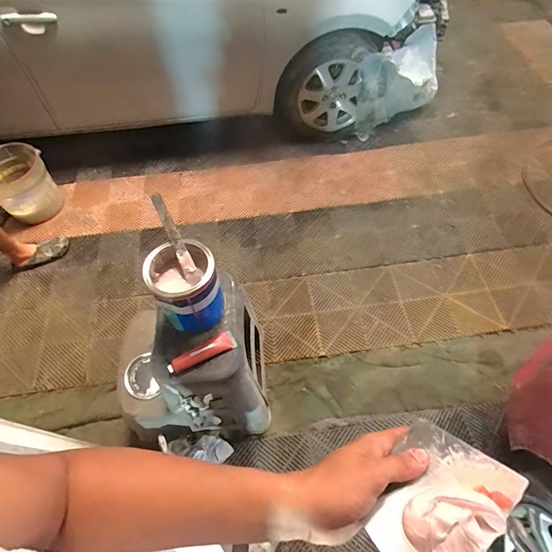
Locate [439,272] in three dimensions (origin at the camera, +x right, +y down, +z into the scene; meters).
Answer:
(0.758, -0.018, 1.717)

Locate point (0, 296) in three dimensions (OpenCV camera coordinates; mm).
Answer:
(-1241, 94, 1669)

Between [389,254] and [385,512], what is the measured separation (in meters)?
1.59

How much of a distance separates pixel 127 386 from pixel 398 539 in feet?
3.50

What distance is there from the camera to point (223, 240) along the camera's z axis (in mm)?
1859

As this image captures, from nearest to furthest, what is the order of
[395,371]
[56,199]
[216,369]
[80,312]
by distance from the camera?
[216,369]
[395,371]
[80,312]
[56,199]

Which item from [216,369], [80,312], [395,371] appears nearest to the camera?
[216,369]

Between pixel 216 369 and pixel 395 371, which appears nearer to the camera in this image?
pixel 216 369

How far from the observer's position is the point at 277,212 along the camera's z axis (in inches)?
77.85

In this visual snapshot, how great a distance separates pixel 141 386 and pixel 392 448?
3.346 ft

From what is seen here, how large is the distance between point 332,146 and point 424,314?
3.985ft

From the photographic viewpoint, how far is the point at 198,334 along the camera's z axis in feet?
3.22

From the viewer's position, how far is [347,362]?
1.54m

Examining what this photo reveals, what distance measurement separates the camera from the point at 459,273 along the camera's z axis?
5.615 feet

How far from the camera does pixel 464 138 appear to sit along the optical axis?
7.054ft

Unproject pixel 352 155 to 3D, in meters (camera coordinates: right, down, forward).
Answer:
(0.467, -0.732, 2.249)

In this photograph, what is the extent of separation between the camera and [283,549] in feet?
3.89

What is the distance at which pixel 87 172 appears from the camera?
2047 millimetres

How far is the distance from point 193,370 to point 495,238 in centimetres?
166.0

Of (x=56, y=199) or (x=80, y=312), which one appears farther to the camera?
(x=56, y=199)

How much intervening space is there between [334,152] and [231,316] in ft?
5.45

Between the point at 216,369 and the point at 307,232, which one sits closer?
the point at 216,369

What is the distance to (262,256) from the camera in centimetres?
183.1
